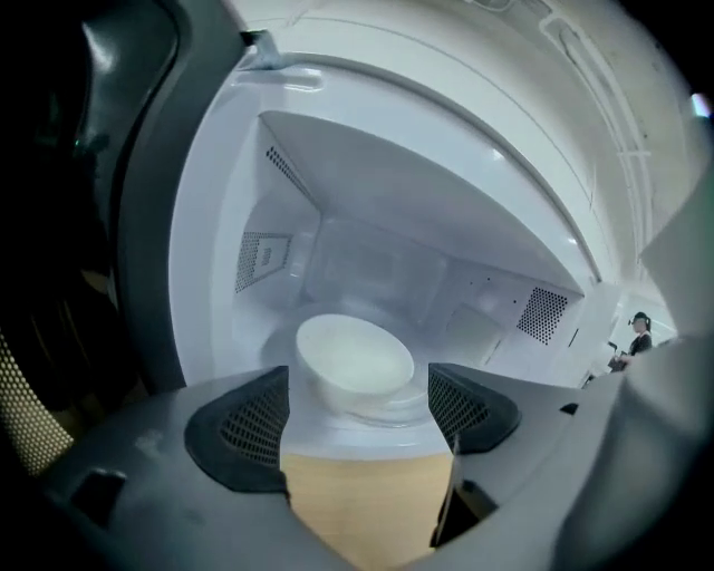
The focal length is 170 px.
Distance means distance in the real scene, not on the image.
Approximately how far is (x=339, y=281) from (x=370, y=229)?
129 millimetres

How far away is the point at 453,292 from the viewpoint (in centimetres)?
32.8

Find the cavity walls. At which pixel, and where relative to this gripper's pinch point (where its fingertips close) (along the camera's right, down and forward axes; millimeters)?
[368,255], offset (10, -113, 242)

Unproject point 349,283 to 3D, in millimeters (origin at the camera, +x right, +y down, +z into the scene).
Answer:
(-23, -1, 363)

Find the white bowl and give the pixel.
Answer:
(354, 361)

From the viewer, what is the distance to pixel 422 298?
386mm

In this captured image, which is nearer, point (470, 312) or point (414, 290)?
point (470, 312)

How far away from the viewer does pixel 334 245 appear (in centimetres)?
33.8

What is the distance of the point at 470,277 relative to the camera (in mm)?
291

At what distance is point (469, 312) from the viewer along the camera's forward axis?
27.3 centimetres

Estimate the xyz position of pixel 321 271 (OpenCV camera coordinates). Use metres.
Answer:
(-0.081, -0.027, 0.349)

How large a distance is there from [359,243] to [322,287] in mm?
121

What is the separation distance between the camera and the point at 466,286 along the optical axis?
0.968ft

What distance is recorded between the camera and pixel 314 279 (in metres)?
0.350

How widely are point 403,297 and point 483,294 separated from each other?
0.570ft

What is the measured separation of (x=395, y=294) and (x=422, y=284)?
6.7 cm

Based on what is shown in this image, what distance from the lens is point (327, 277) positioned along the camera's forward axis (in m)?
0.353
